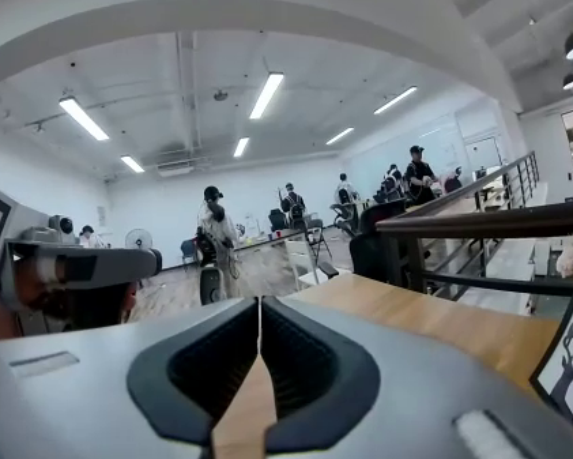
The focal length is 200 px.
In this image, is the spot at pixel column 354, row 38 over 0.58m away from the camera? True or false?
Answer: true
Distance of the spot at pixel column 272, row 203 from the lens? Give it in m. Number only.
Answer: 6.07
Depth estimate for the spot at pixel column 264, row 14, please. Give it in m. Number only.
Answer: 0.70
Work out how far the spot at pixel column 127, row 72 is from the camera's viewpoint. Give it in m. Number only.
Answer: 1.79
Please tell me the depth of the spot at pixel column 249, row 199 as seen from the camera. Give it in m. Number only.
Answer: 5.87
